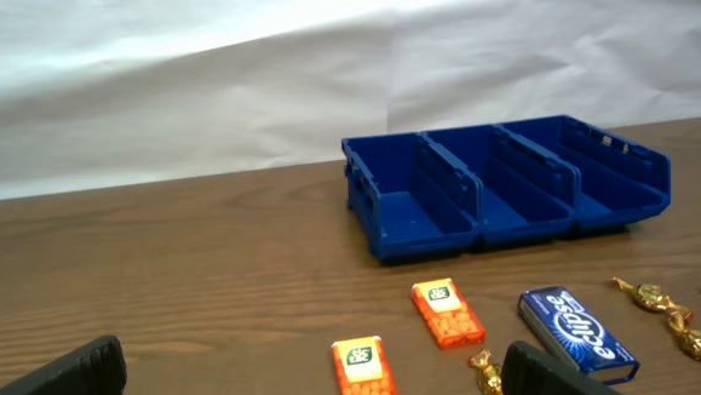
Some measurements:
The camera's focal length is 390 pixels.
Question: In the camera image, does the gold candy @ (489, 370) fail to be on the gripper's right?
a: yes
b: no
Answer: b

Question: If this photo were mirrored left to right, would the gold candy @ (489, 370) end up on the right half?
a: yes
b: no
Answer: b

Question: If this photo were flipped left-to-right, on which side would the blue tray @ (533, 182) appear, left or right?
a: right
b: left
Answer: b

